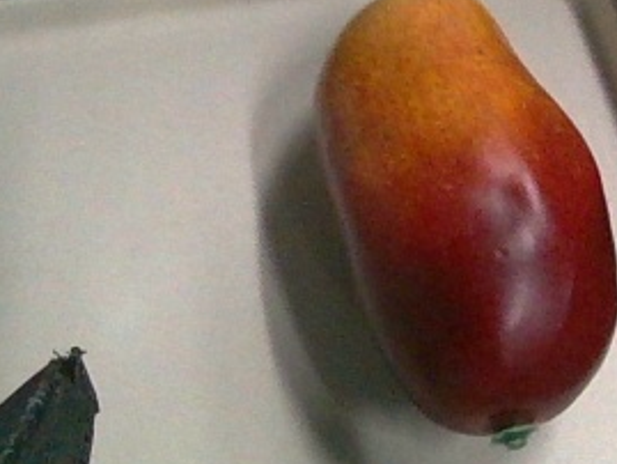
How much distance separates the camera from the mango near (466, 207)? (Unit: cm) 18.4 centimetres
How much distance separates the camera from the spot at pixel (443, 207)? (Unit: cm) 18.5 centimetres
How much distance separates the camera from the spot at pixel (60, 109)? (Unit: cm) 28.5 centimetres
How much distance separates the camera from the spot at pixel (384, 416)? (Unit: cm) 22.1 centimetres
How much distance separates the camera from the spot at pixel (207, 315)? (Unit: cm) 24.1 centimetres
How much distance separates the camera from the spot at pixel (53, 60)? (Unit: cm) 29.7 centimetres
